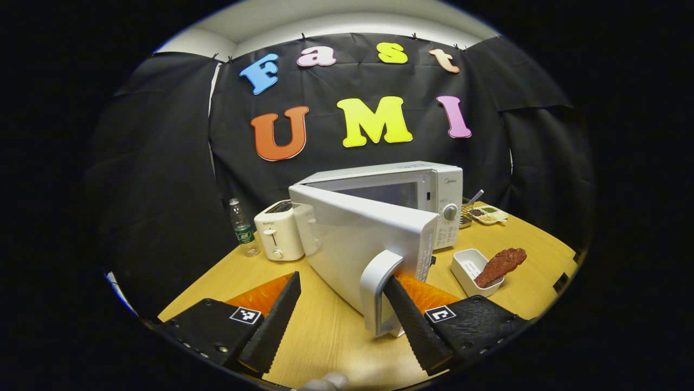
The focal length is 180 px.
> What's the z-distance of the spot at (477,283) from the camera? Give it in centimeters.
~21.6 cm
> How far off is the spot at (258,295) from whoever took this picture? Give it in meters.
~0.091 m
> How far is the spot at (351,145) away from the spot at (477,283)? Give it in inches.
~29.8 in
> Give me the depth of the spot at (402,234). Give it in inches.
~4.9 in
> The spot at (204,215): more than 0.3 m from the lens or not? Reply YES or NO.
YES
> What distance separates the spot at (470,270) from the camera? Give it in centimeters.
~27.2 cm
